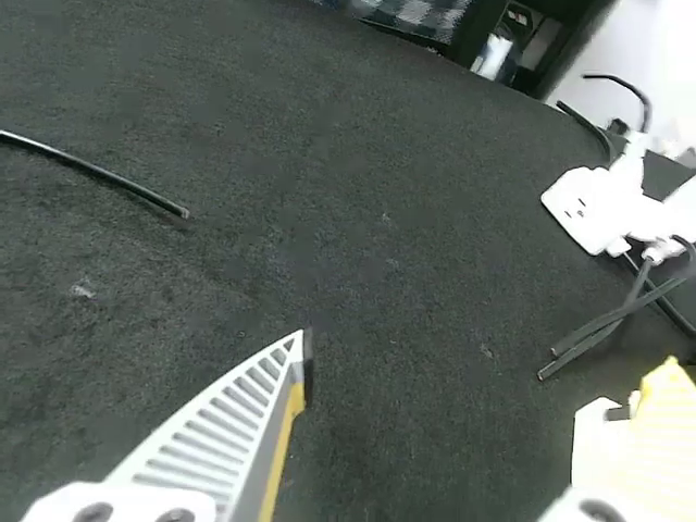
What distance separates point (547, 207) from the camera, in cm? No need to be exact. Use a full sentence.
From the viewpoint of this photo, point (547, 207) is 32 cm away.
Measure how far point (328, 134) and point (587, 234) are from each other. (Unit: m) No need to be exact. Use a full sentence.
The estimated distance from point (587, 234) to point (328, 134) is 0.17 m.
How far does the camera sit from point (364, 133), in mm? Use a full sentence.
From the lens, point (364, 133) is about 311 mm away.
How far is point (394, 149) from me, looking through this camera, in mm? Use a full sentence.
The camera is separated from point (394, 149) by 310 mm.
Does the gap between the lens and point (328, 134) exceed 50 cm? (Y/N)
N
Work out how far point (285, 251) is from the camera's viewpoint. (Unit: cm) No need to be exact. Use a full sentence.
In camera coordinates, point (285, 251) has a depth of 24 cm.
